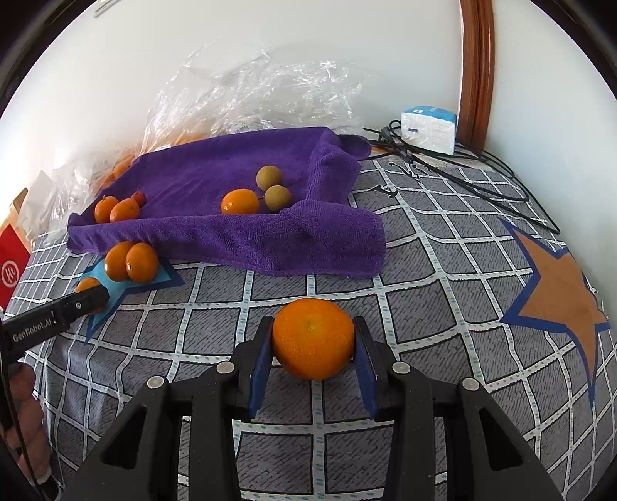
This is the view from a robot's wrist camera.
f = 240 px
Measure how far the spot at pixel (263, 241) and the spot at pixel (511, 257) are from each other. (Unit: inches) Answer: Around 8.0 in.
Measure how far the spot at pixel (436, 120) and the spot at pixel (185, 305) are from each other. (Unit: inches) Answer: Around 15.2 in.
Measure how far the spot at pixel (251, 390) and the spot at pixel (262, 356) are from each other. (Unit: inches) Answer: Around 0.7 in.
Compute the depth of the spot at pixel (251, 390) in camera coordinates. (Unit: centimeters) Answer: 6.9 cm from the camera.
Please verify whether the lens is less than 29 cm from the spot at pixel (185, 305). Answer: Yes.
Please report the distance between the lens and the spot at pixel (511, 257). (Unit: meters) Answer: 0.151 m or so.
